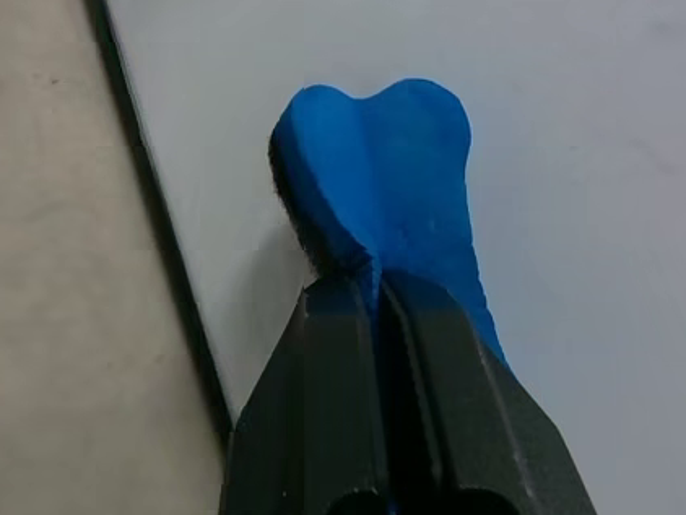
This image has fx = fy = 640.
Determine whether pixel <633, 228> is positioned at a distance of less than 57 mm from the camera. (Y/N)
N

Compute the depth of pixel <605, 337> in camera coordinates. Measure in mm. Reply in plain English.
Relative to the camera, pixel <605, 337> sits at a depth of 111 mm.

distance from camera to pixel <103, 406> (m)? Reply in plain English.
Pixel <103, 406> lies at roughly 0.126 m from the camera.

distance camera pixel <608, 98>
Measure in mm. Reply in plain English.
Pixel <608, 98> lies at roughly 113 mm from the camera.

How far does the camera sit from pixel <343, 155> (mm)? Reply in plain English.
The distance from the camera to pixel <343, 155> is 109 mm.

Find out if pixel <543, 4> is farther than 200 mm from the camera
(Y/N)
N

